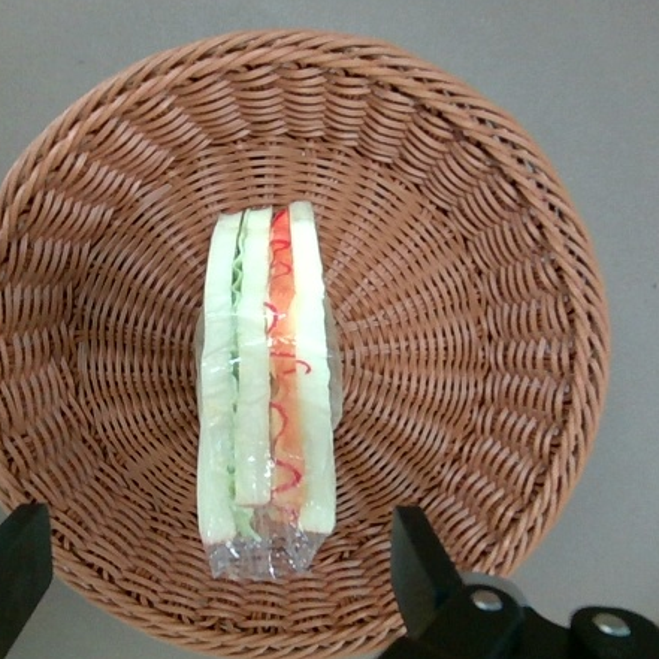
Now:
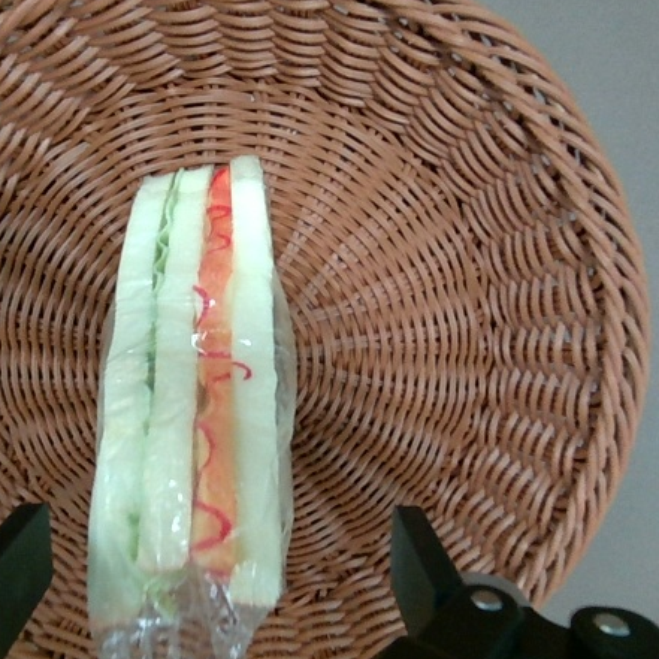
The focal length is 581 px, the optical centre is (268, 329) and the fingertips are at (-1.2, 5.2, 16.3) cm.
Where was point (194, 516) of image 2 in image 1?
[273, 469]
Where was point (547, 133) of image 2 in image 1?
[533, 194]
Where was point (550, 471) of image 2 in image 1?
[532, 454]
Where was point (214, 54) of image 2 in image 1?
[276, 120]
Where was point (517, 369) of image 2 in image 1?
[508, 374]
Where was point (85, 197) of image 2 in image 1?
[167, 228]
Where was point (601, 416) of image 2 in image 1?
[571, 410]
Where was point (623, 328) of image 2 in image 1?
[589, 343]
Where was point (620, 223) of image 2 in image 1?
[588, 263]
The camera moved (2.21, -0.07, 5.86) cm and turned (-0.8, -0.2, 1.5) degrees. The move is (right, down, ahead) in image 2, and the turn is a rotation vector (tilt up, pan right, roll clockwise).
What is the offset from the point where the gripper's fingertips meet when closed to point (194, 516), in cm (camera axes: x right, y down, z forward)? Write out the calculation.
Same point in image 1: (273, 469)
Lens distortion: small
With the camera's turn undone = (273, 469) rotated by (0.8, 0.2, -1.5) degrees = (279, 460)
Parallax in x = 279 − 194 = 85 px
Pixels from centre = 279 − 268 = 11 px
Depth = (focal length × move right − pixels from centre × move ahead) ÷ parallax = (581 × 2.21 − 11 × 5.86) ÷ 85 = (1284.01 − 64.46) ÷ 85 = 1219.55 ÷ 85 = 14.3 cm
Right of the camera = (x − centre x) × depth ÷ focal length = (194 − 268) × 14.3 ÷ 581 = -1.8 cm
Down from the camera = (y − centre y) × depth ÷ focal length = (516 − 329) × 14.3 ÷ 581 = 4.6 cm
Offset = (right, down, depth) − fingertips = (-1.8, 4.6, 14.3) − (-1.2, 5.2, 16.3) = (-0.6, -0.6, -2.0) cm
Between the fingers? yes
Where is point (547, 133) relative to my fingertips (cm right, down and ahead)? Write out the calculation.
Same point in image 1: (533, 194)
Lens distortion: small
With the camera's turn undone = (533, 194) rotated by (0.8, 0.2, -1.5) degrees = (533, 178)
Parallax in y = 178 − 133 = 45 px
Pixels from centre = 178 − 329 = -151 px
Depth = (focal length × move down − pixels from centre × move ahead) ÷ parallax = (581 × (-0.07) − (-151) × 5.86) ÷ 45 = (-40.67 − (-884.86)) ÷ 45 = 844.19 ÷ 45 = 18.8 cm
Right of the camera = (x − centre x) × depth ÷ focal length = (547 − 268) × 18.8 ÷ 581 = 9.0 cm
Down from the camera = (y − centre y) × depth ÷ focal length = (133 − 329) × 18.8 ÷ 581 = -6.3 cm
Offset = (right, down, depth) − fingertips = (9.0, -6.3, 18.8) − (-1.2, 5.2, 16.3) = (10.2, -11.5, 2.5) cm
Between the fingers? no
